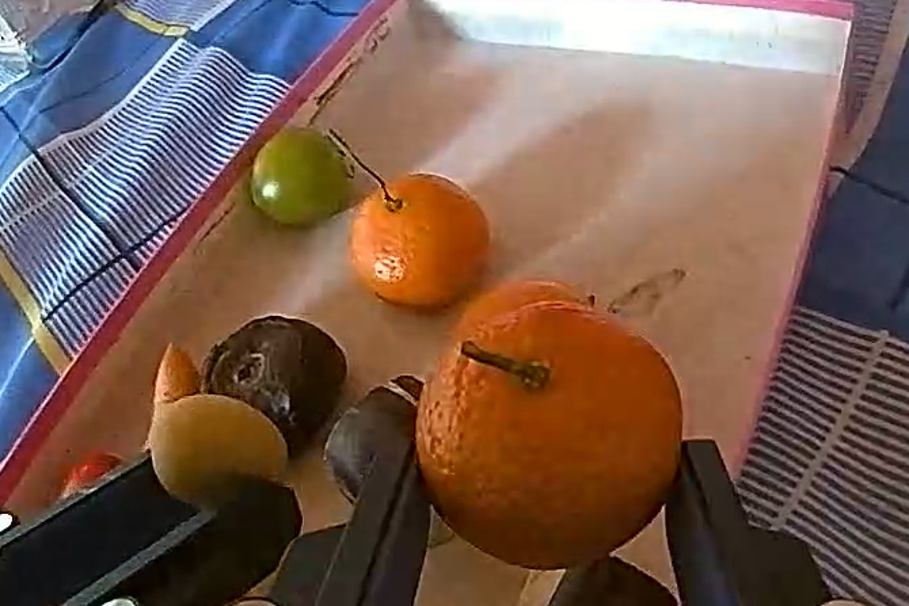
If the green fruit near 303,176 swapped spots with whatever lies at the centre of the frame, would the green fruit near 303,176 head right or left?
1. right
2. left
1

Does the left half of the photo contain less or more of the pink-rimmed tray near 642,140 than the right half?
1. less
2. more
1

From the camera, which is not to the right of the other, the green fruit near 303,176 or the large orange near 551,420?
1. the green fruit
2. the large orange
1

